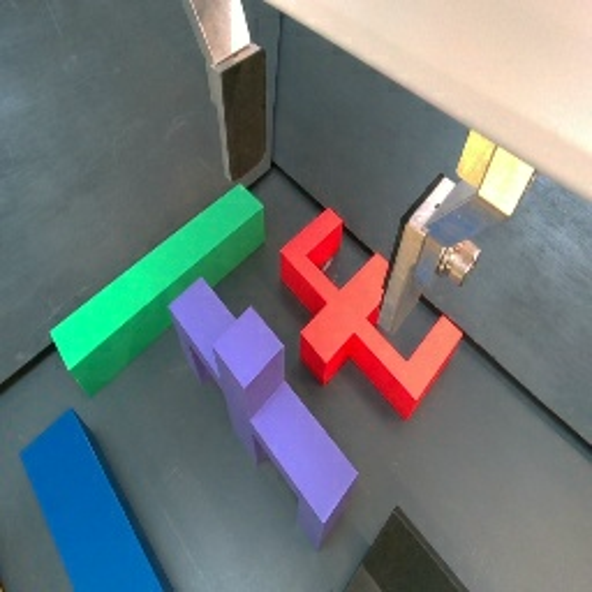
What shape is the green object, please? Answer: A long rectangular bar
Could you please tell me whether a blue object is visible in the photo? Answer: Yes, there is.
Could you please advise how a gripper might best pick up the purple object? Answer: Grasp the raised middle block from opposite sides
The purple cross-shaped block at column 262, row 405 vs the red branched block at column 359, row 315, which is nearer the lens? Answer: purple cross-shaped block
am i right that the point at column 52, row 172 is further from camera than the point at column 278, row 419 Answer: Yes.
